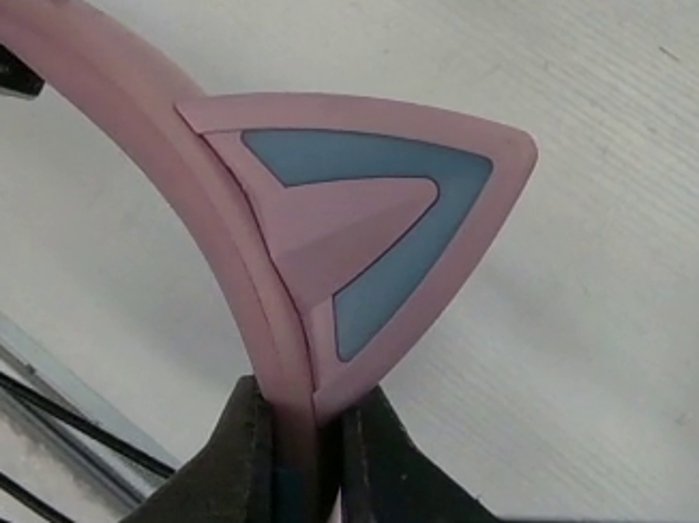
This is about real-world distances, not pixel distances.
The direct distance between the spot at (637, 208) and the spot at (558, 391) works out to 3 in.
The direct distance between the spot at (76, 431) and the spot at (284, 80) works out to 8 in.
The direct distance between the spot at (125, 476) and the spot at (697, 52) works out to 12 in.
The spot at (558, 391) lies at roughly 14 in from the camera.
Subtracting the depth of the spot at (650, 359) from that of the spot at (125, 476) gives 2 in.
From where the picture was taken, the spot at (284, 80) is about 14 in away.
The distance from the camera to the spot at (697, 52) is 13 in.
